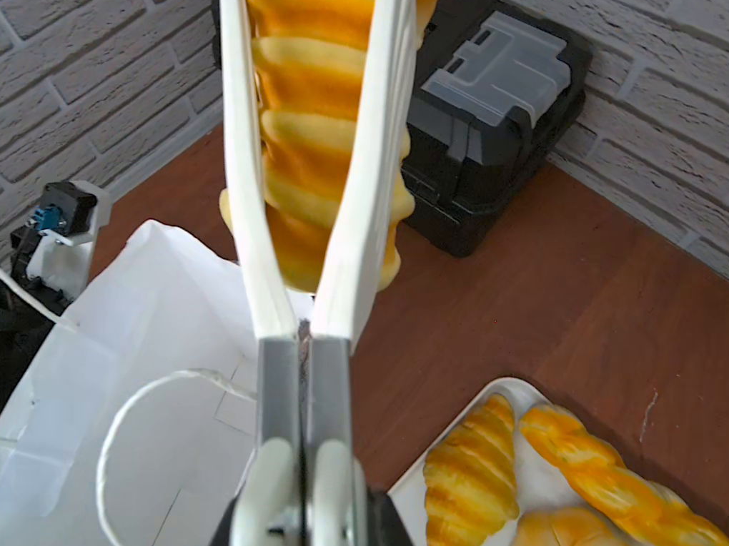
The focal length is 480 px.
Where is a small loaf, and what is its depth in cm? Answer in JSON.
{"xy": [468, 468], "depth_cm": 41.5}
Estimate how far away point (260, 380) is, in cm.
7.8
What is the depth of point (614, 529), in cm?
41.2
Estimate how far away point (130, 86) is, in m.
0.656
